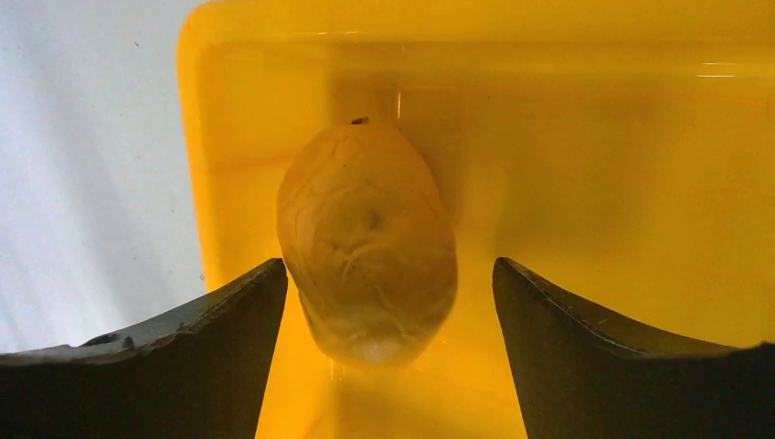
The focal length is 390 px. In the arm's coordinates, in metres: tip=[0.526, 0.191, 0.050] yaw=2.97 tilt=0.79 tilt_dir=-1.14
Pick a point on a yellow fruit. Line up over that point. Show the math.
Yellow fruit: at (364, 229)
Spot straight below the gripper: (389, 266)
Offset right in the picture ≈ 0.006 m (measured in the arm's xy plane; from this camera angle, the point appears left of the landing spot)
Offset up in the picture ≈ 0.022 m
Picture right, in the arm's axes = (cos(yaw), sin(yaw)) = (cos(2.97), sin(2.97)) = (-0.985, 0.171)
Picture up, in the arm's axes = (-sin(yaw), cos(yaw)) = (-0.171, -0.985)
Move = offset right · picture right + offset up · picture up = 0.006 · (-0.985, 0.171) + 0.022 · (-0.171, -0.985) = (-0.010, -0.021) m
Goal = tip + move = (0.526, 0.191) + (-0.010, -0.021) = (0.516, 0.170) m
Length of the move = √((-0.010)² + (-0.021)²) = 0.023 m
Lined up already (within 0.02 m)? 0.023 ≥ 0.02, so no
